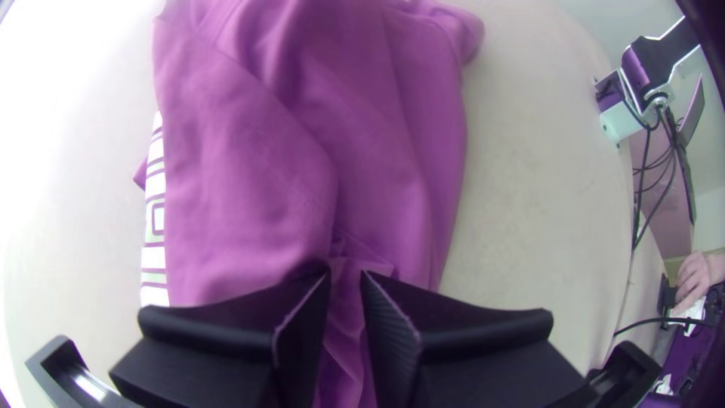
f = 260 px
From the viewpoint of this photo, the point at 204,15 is 0.09m away.
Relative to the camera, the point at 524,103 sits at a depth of 0.17m.
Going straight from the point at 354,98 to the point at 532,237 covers 0.16m.
